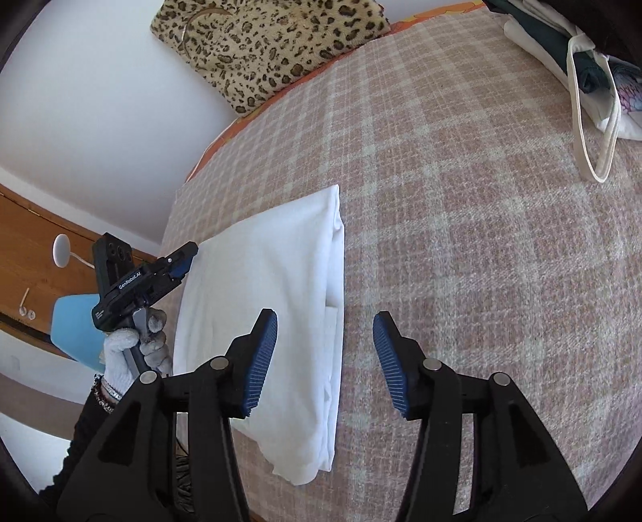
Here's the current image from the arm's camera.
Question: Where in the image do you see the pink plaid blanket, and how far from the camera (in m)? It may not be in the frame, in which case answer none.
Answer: (462, 241), 0.130 m

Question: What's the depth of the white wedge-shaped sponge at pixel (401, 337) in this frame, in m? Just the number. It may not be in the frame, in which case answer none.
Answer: none

